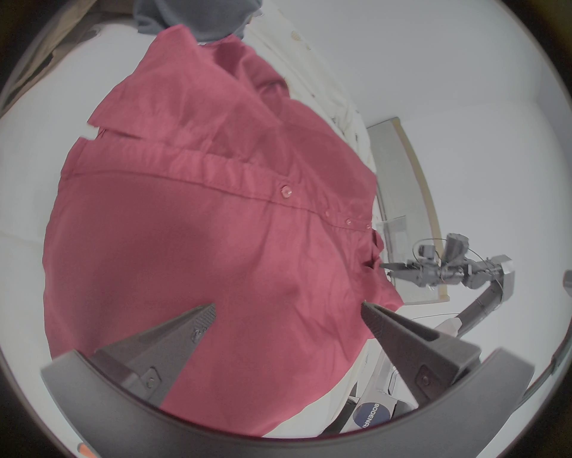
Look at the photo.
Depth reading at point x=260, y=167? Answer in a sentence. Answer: I'd say 123 mm.
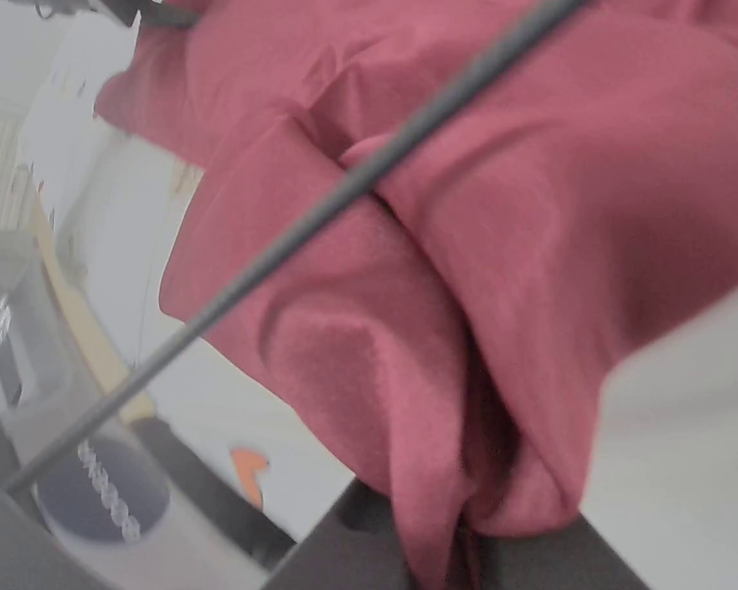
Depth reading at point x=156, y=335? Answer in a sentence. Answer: I'd say 228 mm.
